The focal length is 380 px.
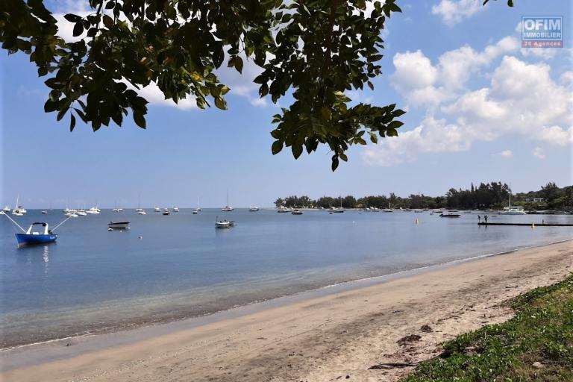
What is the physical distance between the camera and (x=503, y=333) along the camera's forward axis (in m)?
7.45

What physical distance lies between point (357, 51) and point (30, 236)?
6420 cm

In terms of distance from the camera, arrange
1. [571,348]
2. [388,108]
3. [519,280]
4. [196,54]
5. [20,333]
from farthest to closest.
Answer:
[519,280]
[20,333]
[571,348]
[388,108]
[196,54]

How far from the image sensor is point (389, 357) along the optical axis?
28.9 ft

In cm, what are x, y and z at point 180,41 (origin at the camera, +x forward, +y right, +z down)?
(258, -71, -100)

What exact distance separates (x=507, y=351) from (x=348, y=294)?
14314mm

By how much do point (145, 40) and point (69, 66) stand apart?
2.62 feet

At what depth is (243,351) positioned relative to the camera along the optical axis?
36.7ft

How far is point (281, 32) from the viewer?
355cm

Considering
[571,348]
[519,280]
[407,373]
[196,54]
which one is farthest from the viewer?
[519,280]

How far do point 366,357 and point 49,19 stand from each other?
357 inches

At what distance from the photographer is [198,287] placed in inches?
985

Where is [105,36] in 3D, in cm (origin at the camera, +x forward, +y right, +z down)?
(288, -136, -115)

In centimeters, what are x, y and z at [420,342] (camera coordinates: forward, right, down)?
(948, 330, 372)

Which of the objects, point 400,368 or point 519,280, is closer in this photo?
point 400,368

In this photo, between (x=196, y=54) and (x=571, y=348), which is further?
(x=571, y=348)

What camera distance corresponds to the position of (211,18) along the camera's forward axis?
2.84 m

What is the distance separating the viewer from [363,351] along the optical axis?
964 cm

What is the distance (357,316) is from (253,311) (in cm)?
540

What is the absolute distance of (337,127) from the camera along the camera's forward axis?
3.09 metres

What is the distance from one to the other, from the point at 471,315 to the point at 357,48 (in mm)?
10530

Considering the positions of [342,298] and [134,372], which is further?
[342,298]

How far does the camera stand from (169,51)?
276 cm
